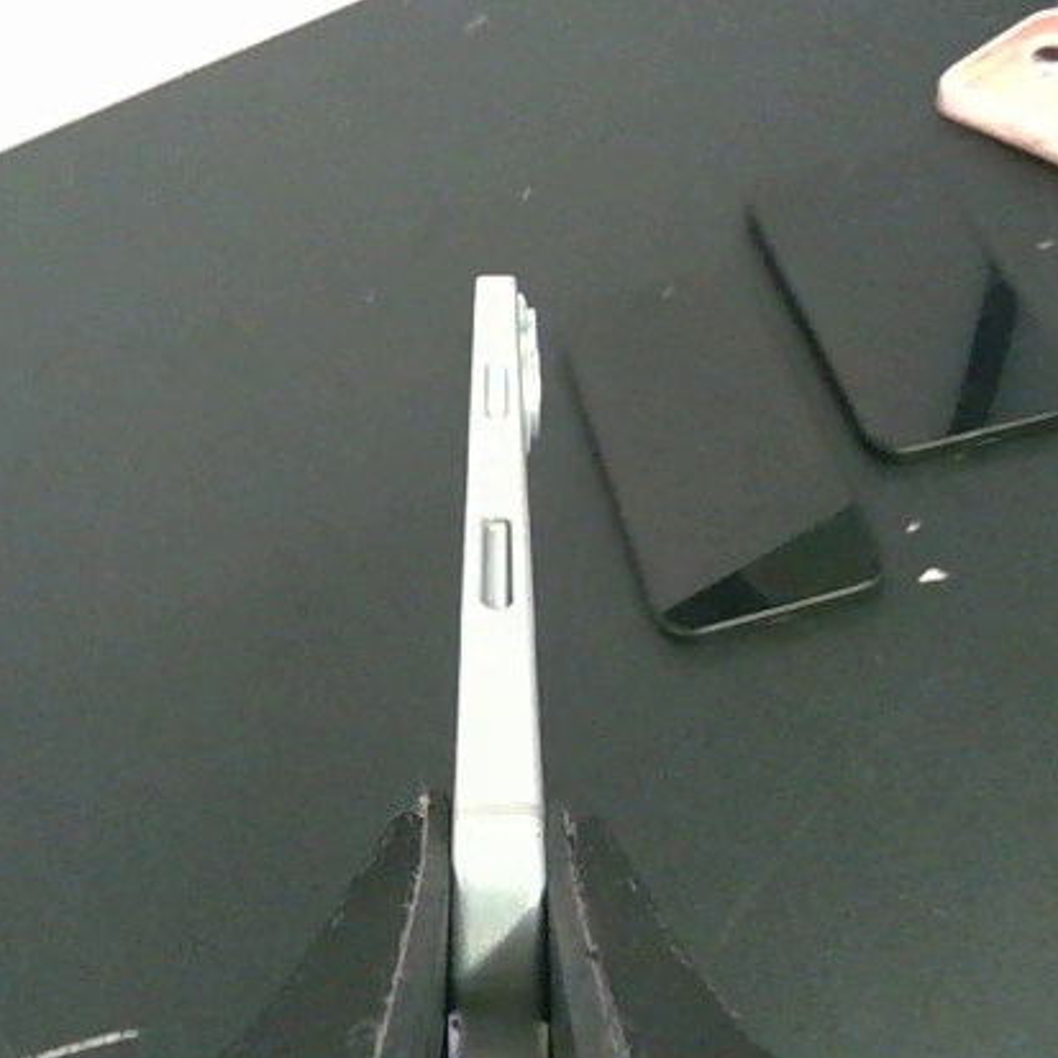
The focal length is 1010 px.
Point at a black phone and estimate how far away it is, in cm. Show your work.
Position in the image: (741, 523)
Endpoints: (614, 491), (810, 422)
Span in the image = sqrt((810 - 614)^2 + (491 - 422)^2) = 208 px
True span: about 6.9 cm
Depth = focal length * true span / span in the image = 1010 * 6.9 / 208 = 33.5 cm
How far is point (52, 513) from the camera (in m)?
0.380
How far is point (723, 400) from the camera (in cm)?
34.5
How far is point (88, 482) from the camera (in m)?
0.386
